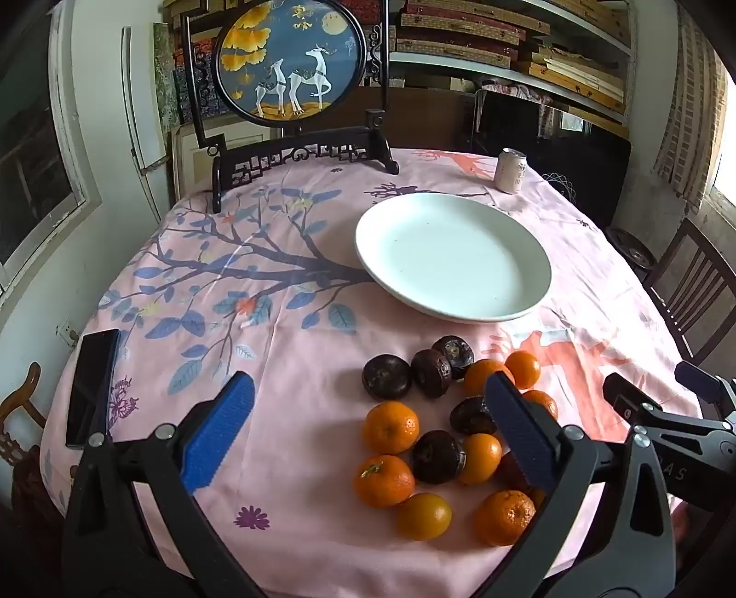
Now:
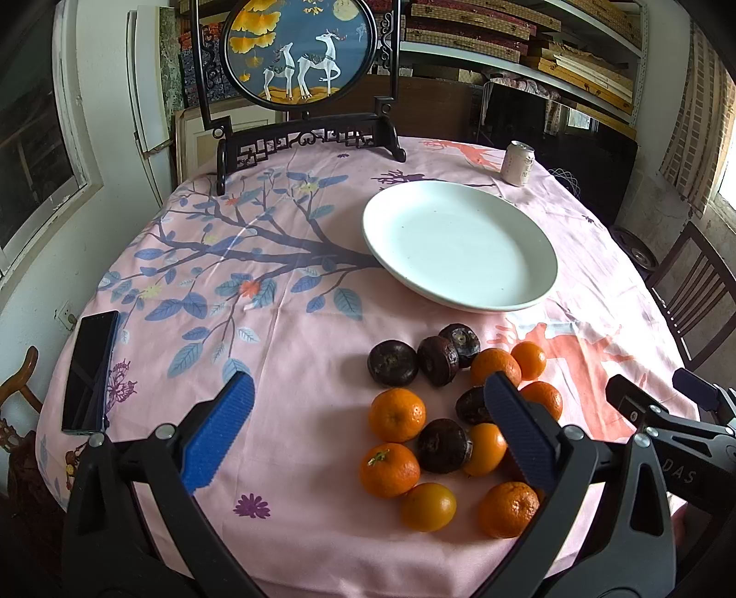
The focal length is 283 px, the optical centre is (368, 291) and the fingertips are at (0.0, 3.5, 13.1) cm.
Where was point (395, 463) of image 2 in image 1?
[389, 474]
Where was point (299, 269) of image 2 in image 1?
[294, 285]
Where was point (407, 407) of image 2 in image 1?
[400, 419]
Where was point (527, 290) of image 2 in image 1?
[521, 298]
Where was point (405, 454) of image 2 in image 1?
[399, 466]
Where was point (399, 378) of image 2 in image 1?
[392, 391]
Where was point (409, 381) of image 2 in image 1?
[402, 394]
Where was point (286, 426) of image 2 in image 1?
[283, 440]
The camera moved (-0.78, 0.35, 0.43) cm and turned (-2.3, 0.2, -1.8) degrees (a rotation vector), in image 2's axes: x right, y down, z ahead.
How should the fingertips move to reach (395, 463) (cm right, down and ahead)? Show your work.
In image 1: (389, 474)
Lens distortion: too large to triangulate
Depth ≈ 15.4 cm
Right of the camera ≈ 1.7 cm
Down from the camera ≈ 10.8 cm
From the fingertips = (right, down, depth) − fingertips = (1.7, 10.8, 15.4) − (0.0, 3.5, 13.1) = (1.7, 7.3, 2.3) cm
Between the fingers? no
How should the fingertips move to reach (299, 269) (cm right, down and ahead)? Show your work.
In image 1: (294, 285)
Lens distortion: small
With the camera's turn undone = (294, 285) rotated by (2.3, -0.2, 1.8) degrees = (293, 271)
Disparity in x = 293 − 299 = -6 px, too small to triangulate
Depth ≈ 31.3 cm
Right of the camera ≈ -7.8 cm
Down from the camera ≈ -2.6 cm
From the fingertips = (right, down, depth) − fingertips = (-7.8, -2.6, 31.3) − (0.0, 3.5, 13.1) = (-7.8, -6.1, 18.2) cm
Between the fingers? no
